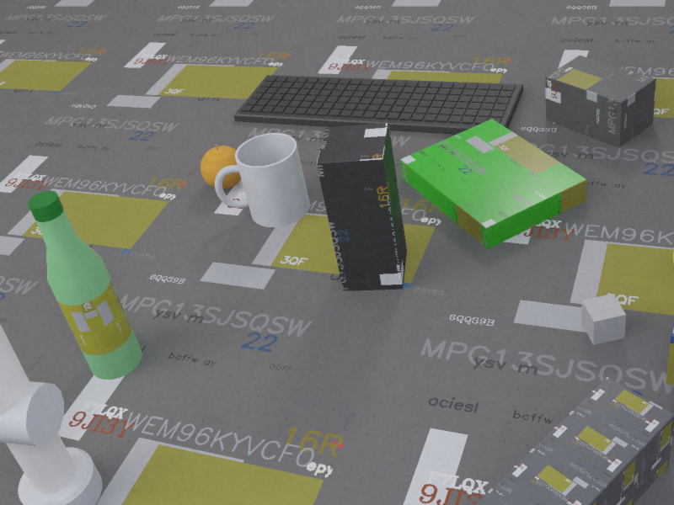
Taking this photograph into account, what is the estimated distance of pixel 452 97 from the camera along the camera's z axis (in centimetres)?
131.7

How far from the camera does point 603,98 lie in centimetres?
115.1

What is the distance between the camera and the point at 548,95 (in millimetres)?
1226

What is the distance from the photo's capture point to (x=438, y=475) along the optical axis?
0.817 meters

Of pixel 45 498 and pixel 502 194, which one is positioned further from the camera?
pixel 502 194

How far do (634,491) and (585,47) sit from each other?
857mm

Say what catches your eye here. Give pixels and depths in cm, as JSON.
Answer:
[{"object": "box", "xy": [493, 182], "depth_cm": 110.5}, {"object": "mug", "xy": [271, 183], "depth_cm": 111.9}]

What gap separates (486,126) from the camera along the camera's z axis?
1208mm

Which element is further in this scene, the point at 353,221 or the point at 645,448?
the point at 353,221

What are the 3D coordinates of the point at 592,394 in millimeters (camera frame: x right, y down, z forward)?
(225, 125, 771)

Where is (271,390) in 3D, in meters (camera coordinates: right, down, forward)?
(-0.070, 0.148, 0.935)

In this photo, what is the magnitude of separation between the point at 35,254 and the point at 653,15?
1.048m

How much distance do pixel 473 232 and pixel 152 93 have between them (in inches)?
28.09

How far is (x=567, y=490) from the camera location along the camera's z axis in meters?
0.700

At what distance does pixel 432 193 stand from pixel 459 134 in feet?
0.399

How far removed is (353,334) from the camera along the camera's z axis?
3.218 feet

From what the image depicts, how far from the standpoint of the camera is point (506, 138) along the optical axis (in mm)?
1177
